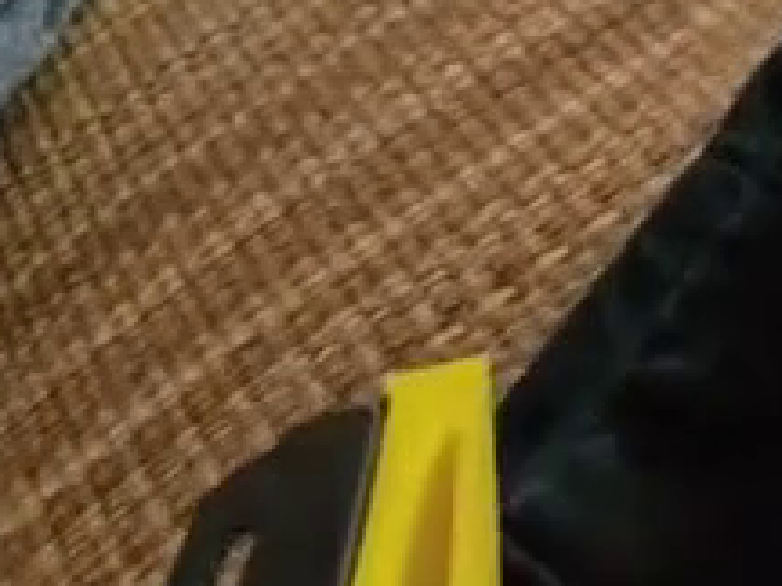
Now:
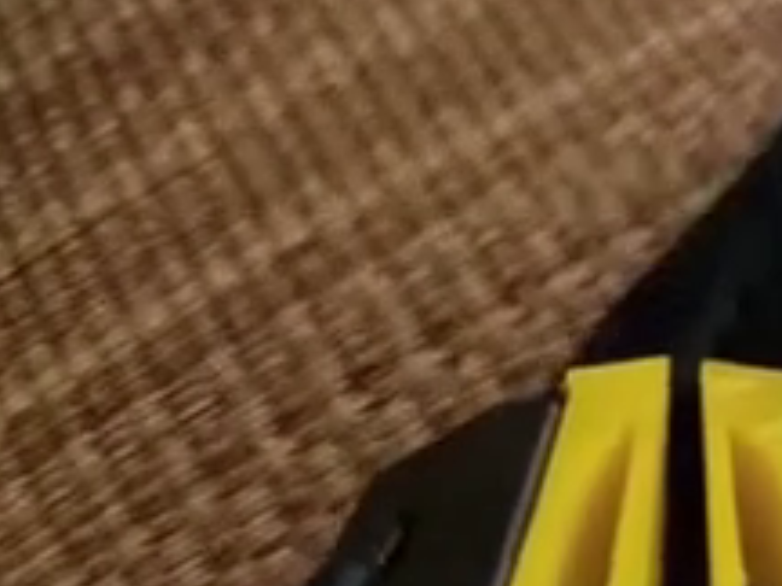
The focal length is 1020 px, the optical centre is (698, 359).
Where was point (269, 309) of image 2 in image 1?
[222, 394]
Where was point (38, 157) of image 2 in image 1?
[65, 310]
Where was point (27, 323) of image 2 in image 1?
[57, 429]
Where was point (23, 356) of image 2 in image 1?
[55, 454]
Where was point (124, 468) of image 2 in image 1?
[121, 525]
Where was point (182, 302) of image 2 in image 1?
[163, 398]
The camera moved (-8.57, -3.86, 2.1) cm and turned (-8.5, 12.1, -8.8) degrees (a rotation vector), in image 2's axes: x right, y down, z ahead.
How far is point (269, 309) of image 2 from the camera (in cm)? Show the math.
In image 1: (222, 394)
Lens distortion: too large to triangulate
Depth by eye ≈ 19.9 cm
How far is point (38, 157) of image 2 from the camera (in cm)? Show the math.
In image 1: (65, 310)
Lens distortion: too large to triangulate
Depth by eye ≈ 19.7 cm
